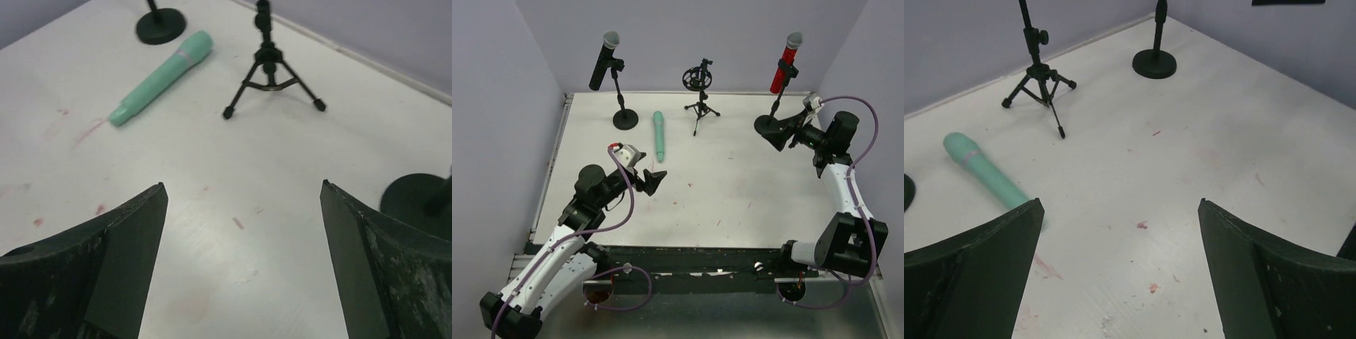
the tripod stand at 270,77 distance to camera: 19.0 in
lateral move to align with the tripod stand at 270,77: right by 1.2 in
